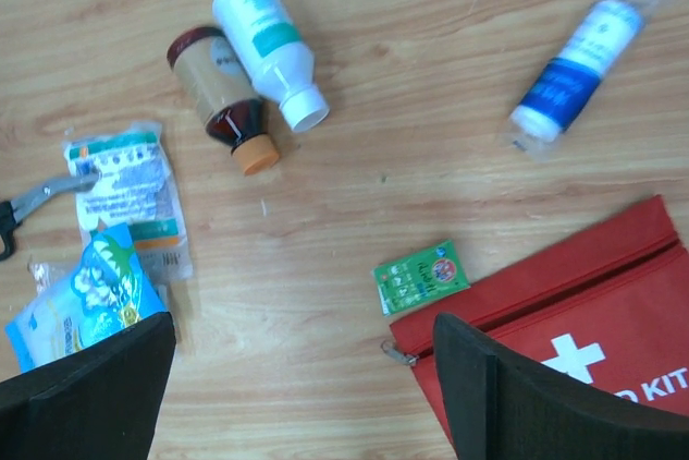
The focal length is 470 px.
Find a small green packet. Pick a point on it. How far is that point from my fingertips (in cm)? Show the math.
Where the fingertips would meet: pixel (302, 320), depth ~ 14.9 cm
Small green packet: pixel (419, 278), depth ~ 31.5 cm
Forward = object depth - fingertip depth = 31.5 - 14.9 = 16.6 cm
Right of the fingertips ~ 7.2 cm
Down from the fingertips ~ -0.6 cm
Straight-line distance = sqrt(forward**2 + right**2 + down**2) = sqrt(16.6**2 + 7.2**2 + (-0.6)**2) = 18.1 cm
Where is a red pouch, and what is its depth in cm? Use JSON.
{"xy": [602, 307], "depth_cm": 28.8}
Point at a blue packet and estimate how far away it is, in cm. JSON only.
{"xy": [102, 297], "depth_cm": 34.6}
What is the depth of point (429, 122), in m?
0.323
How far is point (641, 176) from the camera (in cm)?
29.8
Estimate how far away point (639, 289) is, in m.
0.284
